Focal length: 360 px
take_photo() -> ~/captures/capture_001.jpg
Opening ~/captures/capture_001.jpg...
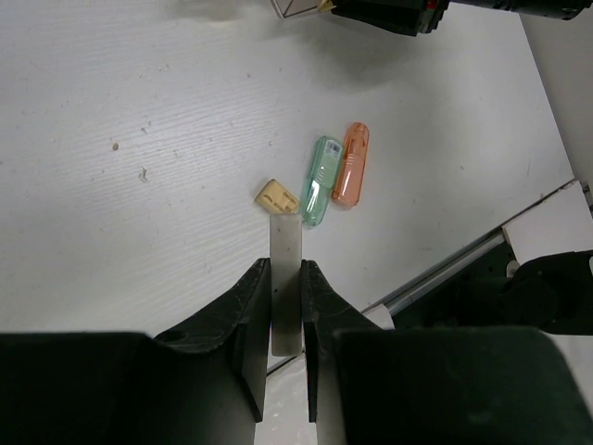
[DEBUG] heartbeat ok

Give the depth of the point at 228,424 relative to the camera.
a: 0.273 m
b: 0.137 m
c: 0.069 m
c
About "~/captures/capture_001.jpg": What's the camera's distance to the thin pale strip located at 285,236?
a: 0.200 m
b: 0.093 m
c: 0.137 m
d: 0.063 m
c
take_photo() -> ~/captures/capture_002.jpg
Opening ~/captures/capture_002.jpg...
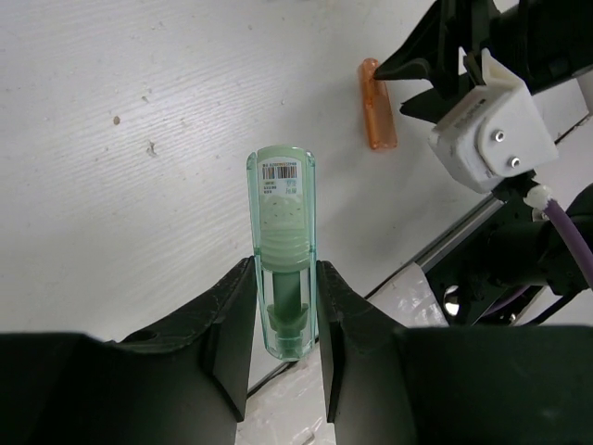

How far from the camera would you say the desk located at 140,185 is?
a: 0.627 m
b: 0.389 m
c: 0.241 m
c
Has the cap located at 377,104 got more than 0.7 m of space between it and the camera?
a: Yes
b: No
b
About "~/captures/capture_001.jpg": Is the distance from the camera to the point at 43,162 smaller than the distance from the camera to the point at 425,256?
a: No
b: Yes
b
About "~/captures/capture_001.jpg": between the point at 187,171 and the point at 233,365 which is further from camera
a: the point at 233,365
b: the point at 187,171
b
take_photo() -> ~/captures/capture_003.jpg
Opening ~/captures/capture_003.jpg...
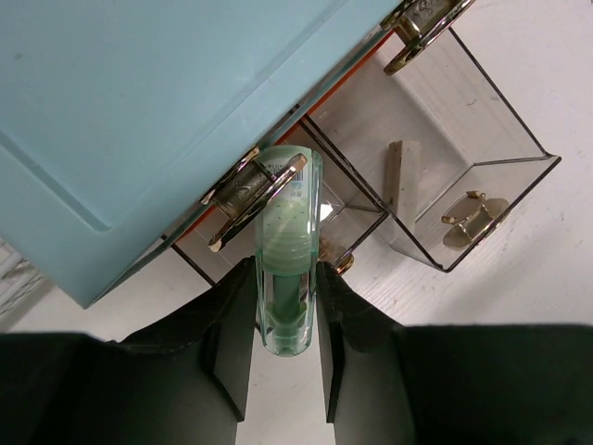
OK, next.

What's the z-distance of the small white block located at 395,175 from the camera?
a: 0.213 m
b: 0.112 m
a
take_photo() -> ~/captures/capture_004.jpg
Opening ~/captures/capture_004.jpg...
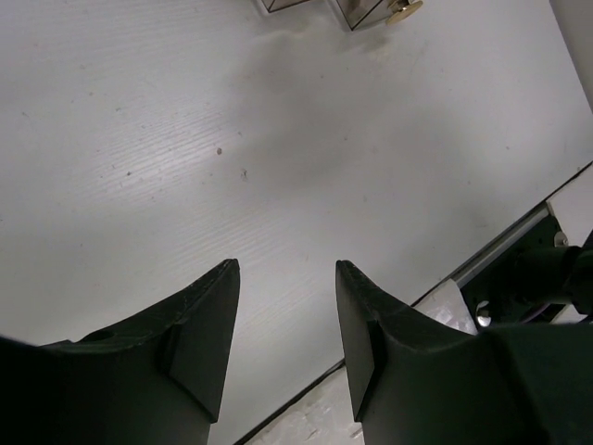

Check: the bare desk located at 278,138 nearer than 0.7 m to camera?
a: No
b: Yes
b
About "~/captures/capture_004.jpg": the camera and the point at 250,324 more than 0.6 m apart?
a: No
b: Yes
a
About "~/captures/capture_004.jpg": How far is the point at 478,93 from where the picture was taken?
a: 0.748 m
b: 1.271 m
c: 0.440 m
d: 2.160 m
c
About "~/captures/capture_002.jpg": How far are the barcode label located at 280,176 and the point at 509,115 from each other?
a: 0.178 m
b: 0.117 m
b
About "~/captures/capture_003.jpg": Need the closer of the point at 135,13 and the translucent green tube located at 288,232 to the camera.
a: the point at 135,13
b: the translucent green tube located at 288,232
a
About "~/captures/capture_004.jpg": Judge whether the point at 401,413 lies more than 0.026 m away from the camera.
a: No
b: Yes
b
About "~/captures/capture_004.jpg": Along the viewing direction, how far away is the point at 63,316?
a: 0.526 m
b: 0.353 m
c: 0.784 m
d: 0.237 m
d
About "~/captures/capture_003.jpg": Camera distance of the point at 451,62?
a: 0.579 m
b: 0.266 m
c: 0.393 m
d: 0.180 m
d
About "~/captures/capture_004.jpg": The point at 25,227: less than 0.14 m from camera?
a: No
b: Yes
a
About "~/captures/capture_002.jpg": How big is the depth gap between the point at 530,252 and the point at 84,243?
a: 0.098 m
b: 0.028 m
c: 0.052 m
a
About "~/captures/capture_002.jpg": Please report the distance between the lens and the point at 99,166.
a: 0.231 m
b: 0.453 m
a
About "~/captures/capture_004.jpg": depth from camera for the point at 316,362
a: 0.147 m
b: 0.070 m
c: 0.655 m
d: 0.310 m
d
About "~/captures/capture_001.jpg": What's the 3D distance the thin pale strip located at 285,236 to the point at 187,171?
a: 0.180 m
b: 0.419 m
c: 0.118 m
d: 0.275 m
a
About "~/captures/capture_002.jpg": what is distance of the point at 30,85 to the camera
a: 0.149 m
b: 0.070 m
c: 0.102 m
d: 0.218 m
d
